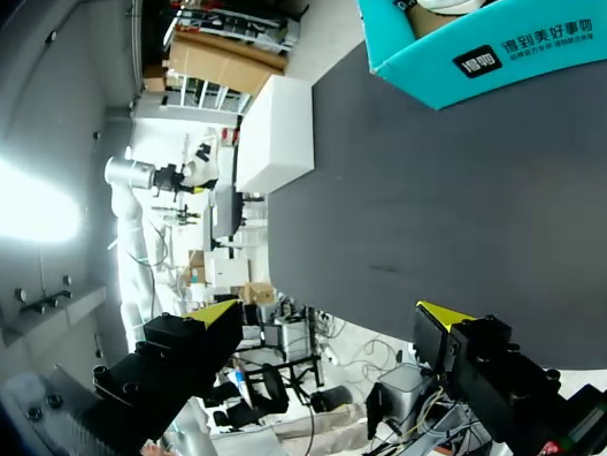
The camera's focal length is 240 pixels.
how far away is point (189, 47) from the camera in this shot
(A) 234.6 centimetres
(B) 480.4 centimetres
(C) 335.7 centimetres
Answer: A
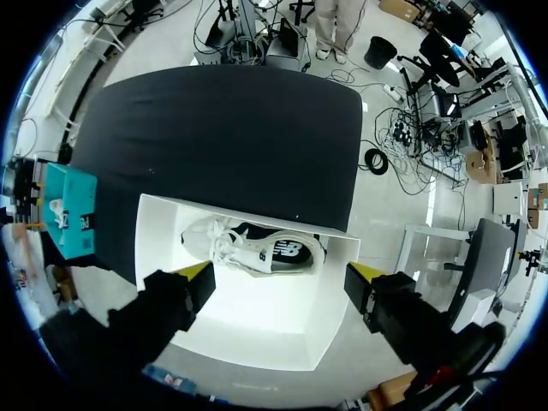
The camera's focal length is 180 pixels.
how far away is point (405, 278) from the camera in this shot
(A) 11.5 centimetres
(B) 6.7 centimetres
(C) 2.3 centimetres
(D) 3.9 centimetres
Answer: B
